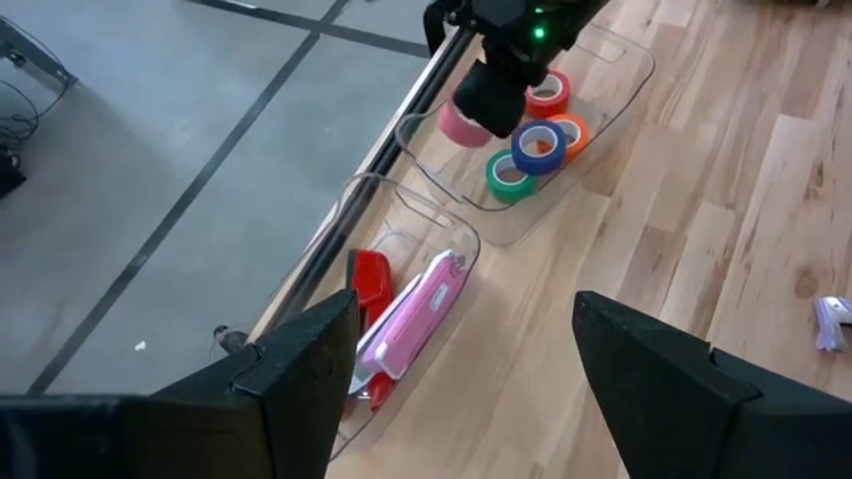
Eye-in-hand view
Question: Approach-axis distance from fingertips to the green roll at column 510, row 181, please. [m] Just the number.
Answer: 0.412

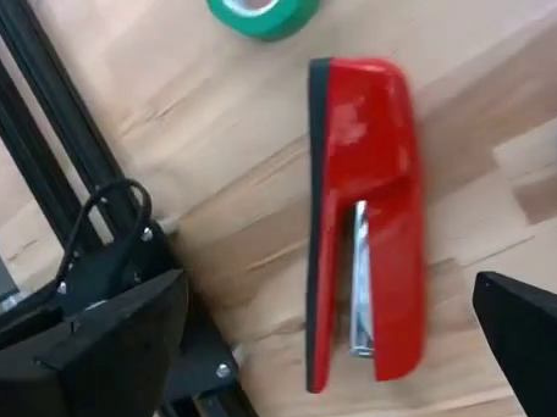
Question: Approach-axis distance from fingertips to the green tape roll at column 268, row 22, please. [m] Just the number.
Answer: 0.126

